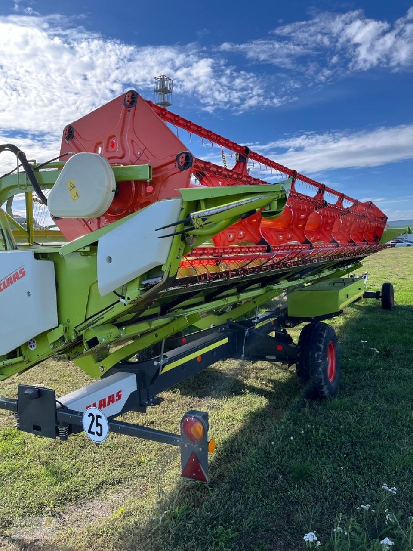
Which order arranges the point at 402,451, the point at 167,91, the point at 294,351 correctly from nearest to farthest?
1. the point at 402,451
2. the point at 294,351
3. the point at 167,91

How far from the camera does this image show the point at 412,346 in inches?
260

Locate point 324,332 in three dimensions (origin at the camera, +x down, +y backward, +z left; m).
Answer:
(0.67, -4.93, -1.38)

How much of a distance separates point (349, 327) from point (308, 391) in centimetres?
381

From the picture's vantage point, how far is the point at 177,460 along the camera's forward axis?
12.0 ft

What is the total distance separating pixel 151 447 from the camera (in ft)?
12.8

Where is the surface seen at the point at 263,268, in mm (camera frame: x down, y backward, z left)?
(-65, -3846, -520)

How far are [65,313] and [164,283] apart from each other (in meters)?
0.87

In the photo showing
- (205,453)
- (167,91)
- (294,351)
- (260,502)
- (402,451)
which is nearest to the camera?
(205,453)

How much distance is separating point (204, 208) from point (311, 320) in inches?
148

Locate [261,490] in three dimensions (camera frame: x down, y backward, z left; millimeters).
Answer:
(1608, -3148, -413)

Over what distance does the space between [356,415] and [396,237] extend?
250 inches

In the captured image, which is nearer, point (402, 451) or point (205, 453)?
point (205, 453)

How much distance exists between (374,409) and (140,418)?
2457 millimetres

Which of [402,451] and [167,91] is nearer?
[402,451]

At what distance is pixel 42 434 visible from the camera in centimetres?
285

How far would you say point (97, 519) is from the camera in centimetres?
297

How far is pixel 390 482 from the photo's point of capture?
3178mm

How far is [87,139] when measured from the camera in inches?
125

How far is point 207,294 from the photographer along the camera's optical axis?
3773mm

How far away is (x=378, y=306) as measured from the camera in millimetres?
10305

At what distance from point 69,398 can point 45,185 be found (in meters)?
1.56

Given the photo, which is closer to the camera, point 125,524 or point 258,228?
point 125,524
